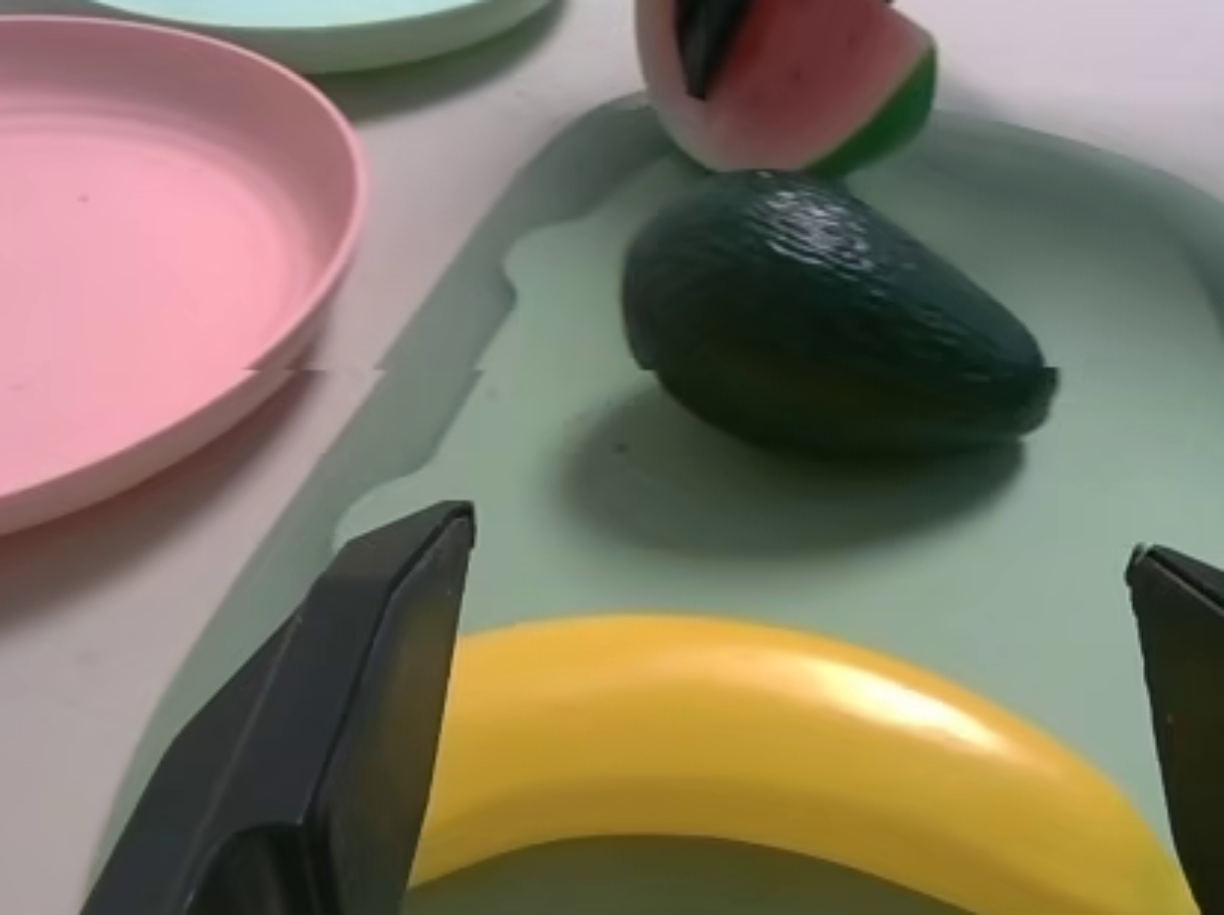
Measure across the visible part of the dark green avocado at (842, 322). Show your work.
Physical size ≈ 5.2 cm
Opposite edges: (760, 441), (906, 232)
Apparent size = √((906 − 760)² + (441 − 232)²) = 255 px
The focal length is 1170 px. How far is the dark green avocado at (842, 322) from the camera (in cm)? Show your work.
Distance = focal length × physical size ÷ apparent size = 1170 × 5.2 ÷ 255 = 23.9 cm
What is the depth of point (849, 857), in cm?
18.2
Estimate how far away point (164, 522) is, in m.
0.24
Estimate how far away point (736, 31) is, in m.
0.31
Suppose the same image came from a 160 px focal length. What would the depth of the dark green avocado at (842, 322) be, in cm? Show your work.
Distance = focal length × physical size ÷ apparent size = 160 × 5.2 ÷ 255 = 3.3 cm
